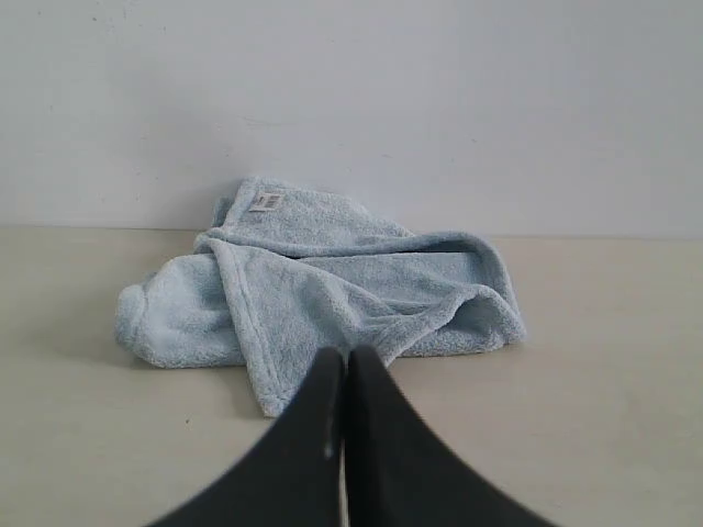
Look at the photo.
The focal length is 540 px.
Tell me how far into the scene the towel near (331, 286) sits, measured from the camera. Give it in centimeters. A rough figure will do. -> Roughly 51 centimeters from the viewpoint.
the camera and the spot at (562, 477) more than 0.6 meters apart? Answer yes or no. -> No
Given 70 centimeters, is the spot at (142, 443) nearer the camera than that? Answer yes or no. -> Yes
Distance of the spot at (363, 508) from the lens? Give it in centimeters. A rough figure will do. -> The spot at (363, 508) sits about 8 centimeters away.
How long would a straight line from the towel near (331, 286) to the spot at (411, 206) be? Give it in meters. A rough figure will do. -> That's roughly 0.21 meters.
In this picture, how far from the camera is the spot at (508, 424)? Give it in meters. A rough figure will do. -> It's roughly 0.38 meters from the lens.
